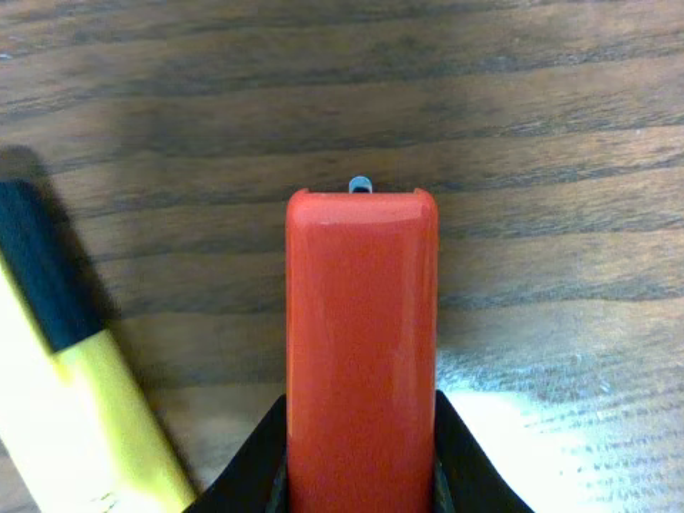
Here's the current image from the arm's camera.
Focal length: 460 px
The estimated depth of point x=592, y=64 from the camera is 87 mm.
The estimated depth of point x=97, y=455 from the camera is 87 mm.
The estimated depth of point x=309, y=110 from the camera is 90 mm.
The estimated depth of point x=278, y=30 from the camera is 88 mm.
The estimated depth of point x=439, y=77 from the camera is 88 mm.
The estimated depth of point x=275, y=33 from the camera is 88 mm.
